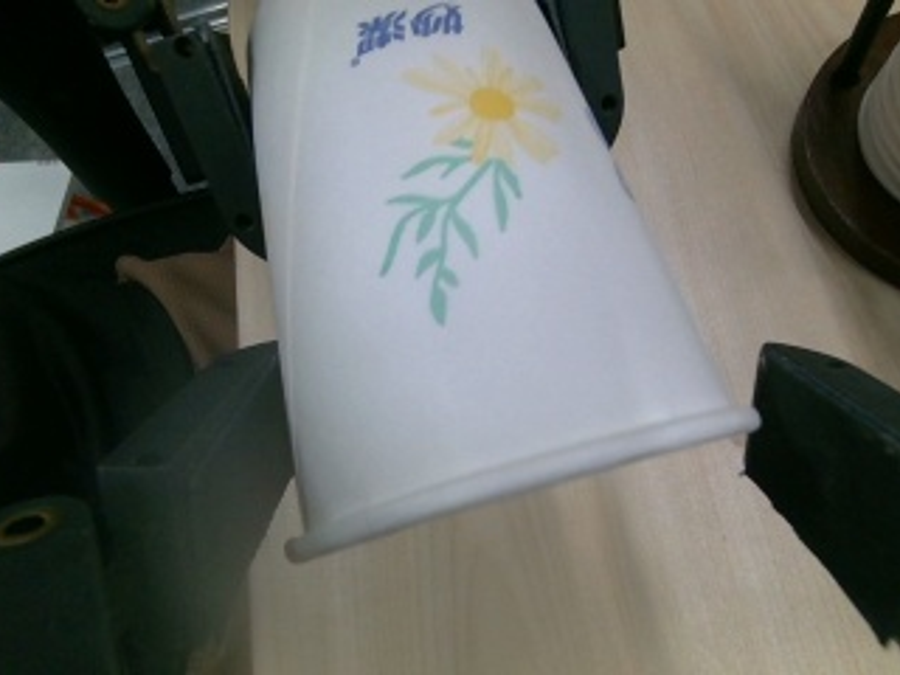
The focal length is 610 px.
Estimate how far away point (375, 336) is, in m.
0.065
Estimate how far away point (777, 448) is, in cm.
8.8
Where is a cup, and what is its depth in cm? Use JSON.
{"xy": [493, 355], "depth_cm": 6.1}
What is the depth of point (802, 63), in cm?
21.4
